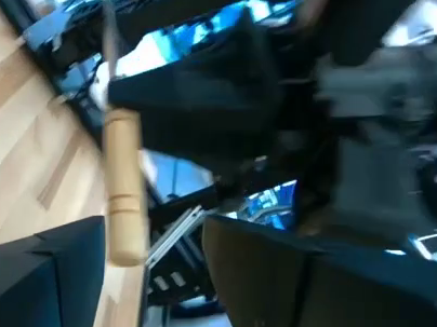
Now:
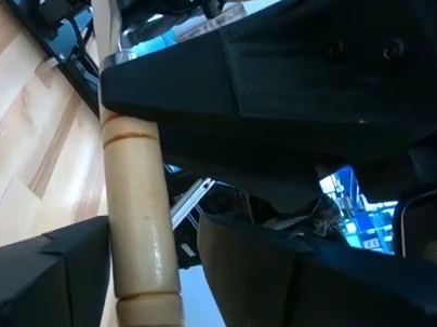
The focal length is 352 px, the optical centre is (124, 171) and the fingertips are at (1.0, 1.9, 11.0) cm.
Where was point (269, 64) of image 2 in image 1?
[201, 82]
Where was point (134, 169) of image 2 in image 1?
[121, 144]
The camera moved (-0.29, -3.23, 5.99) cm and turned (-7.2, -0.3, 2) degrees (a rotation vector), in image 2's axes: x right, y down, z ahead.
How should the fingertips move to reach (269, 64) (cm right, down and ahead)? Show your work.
In image 1: (201, 82)
Lens distortion: small
Without the rotation = (201, 82) rotated by (7.2, 0.3, -2) degrees = (202, 30)
Parallax in x = 202 - 269 = -67 px
Pixels from centre = 202 - 124 = 78 px
Depth = (focal length * move right - pixels from centre * move ahead) / parallax = (352 * (-0.29) - 78 * 5.99) / (-67) = (-102.08 - 467.22) / (-67) = -569.3 / (-67) = 8.5 cm
Right of the camera = (x - centre x) * depth / focal length = (269 - 124) * 8.5 / 352 = 3.5 cm
Down from the camera = (y - centre y) * depth / focal length = (64 - 171) * 8.5 / 352 = -2.6 cm
Offset = (right, down, depth) - fingertips = (3.5, -2.6, 8.5) - (1.0, 1.9, 11.0) = (2.5, -4.5, -2.5) cm
Between the fingers? no
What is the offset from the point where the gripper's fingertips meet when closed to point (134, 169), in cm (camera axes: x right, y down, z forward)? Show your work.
In image 1: (121, 144)
Lens distortion: small
Without the rotation = (121, 144) rotated by (7.2, 0.3, -2) degrees = (121, 99)
Parallax in y = 99 - 169 = -70 px
Pixels from centre = 99 - 171 = -72 px
Depth = (focal length * move down - pixels from centre * move ahead) / parallax = (352 * (-3.23) - (-72) * 5.99) / (-70) = (-1136.96 - (-431.28)) / (-70) = -705.68 / (-70) = 10.1 cm
Right of the camera = (x - centre x) * depth / focal length = (134 - 124) * 10.1 / 352 = 0.3 cm
Down from the camera = (y - centre y) * depth / focal length = (169 - 171) * 10.1 / 352 = -0.1 cm
Offset = (right, down, depth) - fingertips = (0.3, -0.1, 10.1) - (1.0, 1.9, 11.0) = (-0.7, -2.0, -0.9) cm
Between the fingers? no
